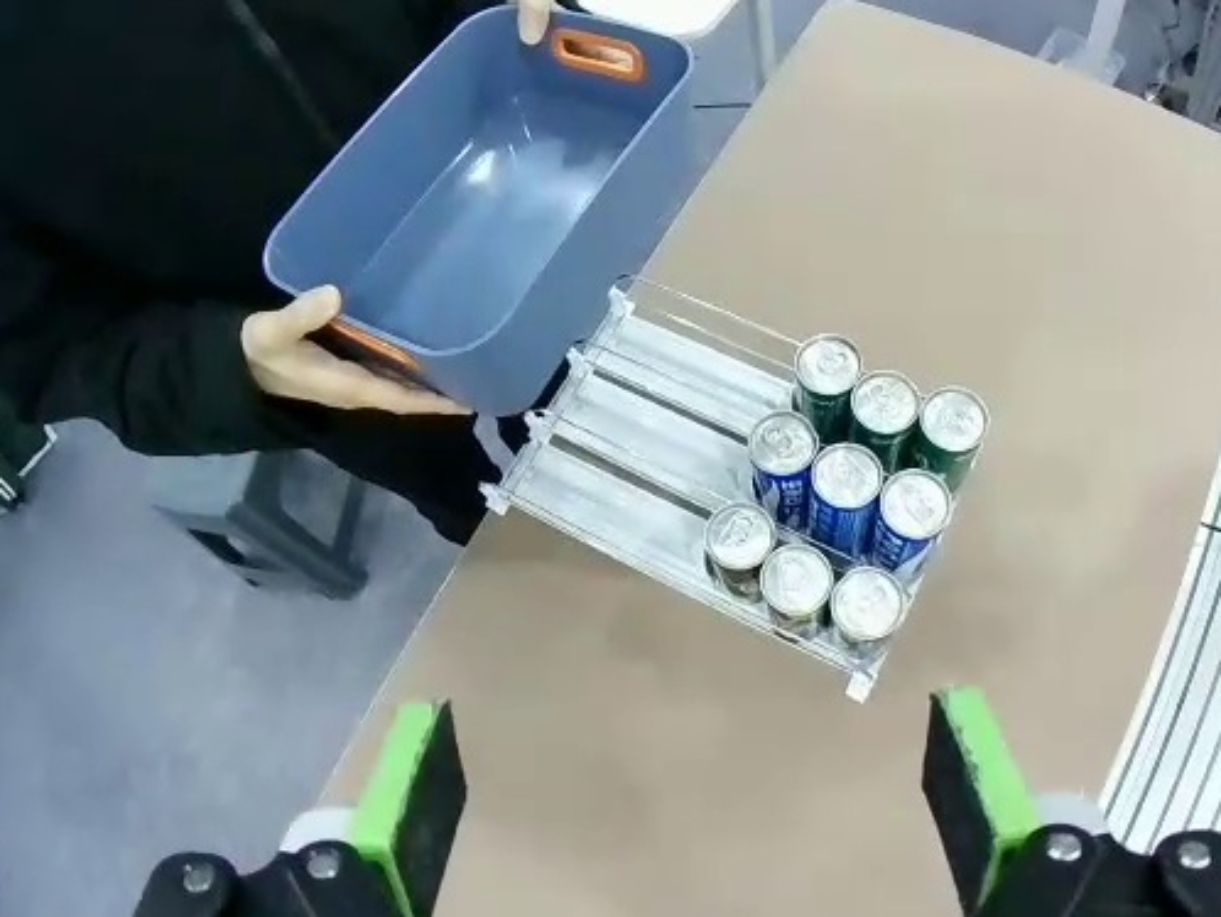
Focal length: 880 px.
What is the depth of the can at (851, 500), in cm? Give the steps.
Physical size: about 4.6 cm
Opposite edges: (813, 493), (876, 506)
Apparent size = sqrt((876 - 813)^2 + (506 - 493)^2) = 64 px
Distance from the camera = focal length * physical size / apparent size = 880 * 4.6 / 64 = 63.2 cm
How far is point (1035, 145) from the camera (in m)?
0.894
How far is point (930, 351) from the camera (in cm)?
81.1
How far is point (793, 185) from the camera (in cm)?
90.5
